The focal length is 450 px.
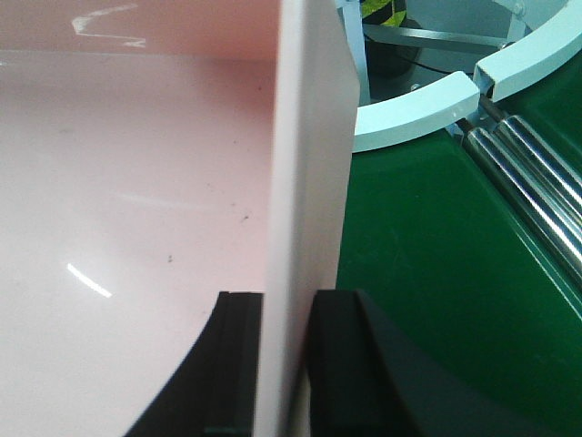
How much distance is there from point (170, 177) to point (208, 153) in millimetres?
21

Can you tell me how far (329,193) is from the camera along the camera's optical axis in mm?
144

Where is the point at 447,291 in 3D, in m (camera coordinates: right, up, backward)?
(0.146, -0.080, -0.420)

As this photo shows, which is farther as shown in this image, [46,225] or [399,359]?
[46,225]

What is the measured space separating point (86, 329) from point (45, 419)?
39mm

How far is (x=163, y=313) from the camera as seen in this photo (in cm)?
19.6

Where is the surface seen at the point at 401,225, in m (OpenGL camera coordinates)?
(0.115, -0.021, -0.466)

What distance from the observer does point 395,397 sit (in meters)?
0.068

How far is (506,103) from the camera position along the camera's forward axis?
1.728 feet

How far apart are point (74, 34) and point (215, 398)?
191 mm

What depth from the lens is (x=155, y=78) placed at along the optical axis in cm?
21.3

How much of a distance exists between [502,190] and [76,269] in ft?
1.361

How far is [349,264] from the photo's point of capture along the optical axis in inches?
17.81

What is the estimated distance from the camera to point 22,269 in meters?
0.207

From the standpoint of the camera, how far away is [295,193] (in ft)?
0.282

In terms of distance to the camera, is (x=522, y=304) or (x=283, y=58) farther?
(x=522, y=304)

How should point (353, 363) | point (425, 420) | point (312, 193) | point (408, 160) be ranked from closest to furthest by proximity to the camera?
1. point (425, 420)
2. point (353, 363)
3. point (312, 193)
4. point (408, 160)

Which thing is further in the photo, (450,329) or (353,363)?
(450,329)

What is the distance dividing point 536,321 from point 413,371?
37.6 cm

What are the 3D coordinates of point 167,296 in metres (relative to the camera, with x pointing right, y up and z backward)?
(-0.053, -0.040, -0.197)

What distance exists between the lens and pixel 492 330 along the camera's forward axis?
0.393 meters

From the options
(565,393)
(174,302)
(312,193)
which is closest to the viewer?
(312,193)

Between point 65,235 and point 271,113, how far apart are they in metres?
0.110
